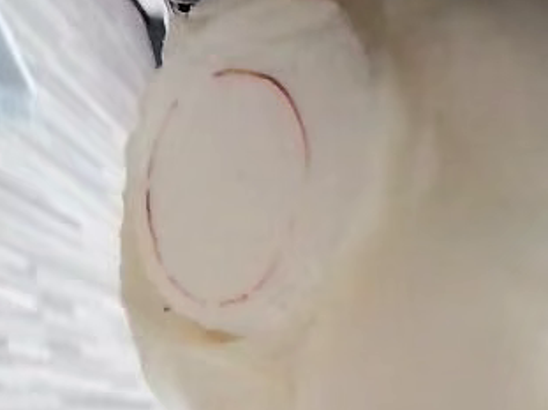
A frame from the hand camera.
Seen from the camera, the spot at (510, 340) lies at a depth of 58 millimeters.
In this image, the depth of the spot at (369, 291) is roughly 66 millimeters.
Looking through the camera, the spot at (439, 356) is about 62 millimeters away.
The distance from the camera to the spot at (215, 81) is 77 millimeters.
The photo places the spot at (525, 285) at a depth of 57 millimeters.
The distance from the camera to the spot at (529, 377) is 58 millimeters.
The z-distance from the camera to the spot at (335, 398) is 68 millimeters.
Measured point to point, the spot at (369, 291) and the spot at (529, 377) are 22 millimeters apart.
